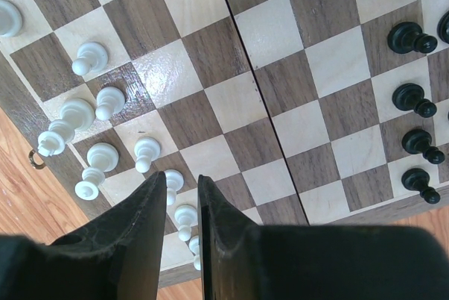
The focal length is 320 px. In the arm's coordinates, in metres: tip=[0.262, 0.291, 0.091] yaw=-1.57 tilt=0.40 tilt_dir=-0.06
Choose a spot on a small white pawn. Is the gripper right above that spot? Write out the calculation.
Small white pawn: pixel (147, 146)
Going straight down, the gripper lands at: (182, 132)
Gap right in the image ≈ -0.021 m
Gap up in the image ≈ -0.007 m
Image right, in the arm's axes = (cos(yaw), sin(yaw)) = (cos(-1.57), sin(-1.57)) = (0.001, -1.000)
Image up, in the arm's axes = (-sin(yaw), cos(yaw)) = (1.000, 0.001)
Move = gap right × image right + gap up × image up = -0.021 × (0.001, -1.000) + (-0.007) × (1.000, 0.001) = (-0.007, 0.021) m
New position = tip + move = (0.262, 0.291) + (-0.007, 0.021) = (0.255, 0.312) m
Length of the move = √((-0.007)² + 0.021²) = 0.022 m
Lined up (within 0.02 m)? 0.022 ≥ 0.02, so no
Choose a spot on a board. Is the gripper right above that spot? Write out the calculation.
Board: pixel (255, 68)
Going straight down, the gripper lands at: (182, 132)
Gap right in the image ≈ 0.041 m
Gap up in the image ≈ 0.039 m
Image right, in the arm's axes = (cos(yaw), sin(yaw)) = (cos(-1.57), sin(-1.57)) = (0.001, -1.000)
Image up, in the arm's axes = (-sin(yaw), cos(yaw)) = (1.000, 0.001)
Move = gap right × image right + gap up × image up = 0.041 × (0.001, -1.000) + 0.039 × (1.000, 0.001) = (0.039, -0.041) m
New position = tip + move = (0.262, 0.291) + (0.039, -0.041) = (0.301, 0.250) m
Length of the move = √(0.039² + (-0.041)²) = 0.057 m
Lined up (within 0.02 m)? 0.057 ≥ 0.02, so no
